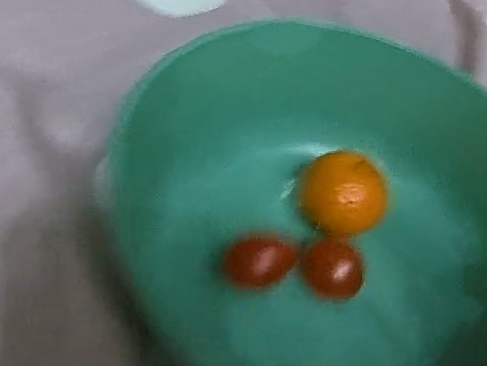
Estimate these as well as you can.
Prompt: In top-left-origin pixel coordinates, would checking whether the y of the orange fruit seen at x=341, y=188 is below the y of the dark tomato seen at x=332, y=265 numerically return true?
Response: yes

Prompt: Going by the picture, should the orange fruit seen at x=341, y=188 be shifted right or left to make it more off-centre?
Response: right

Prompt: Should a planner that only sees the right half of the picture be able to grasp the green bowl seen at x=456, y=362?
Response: yes

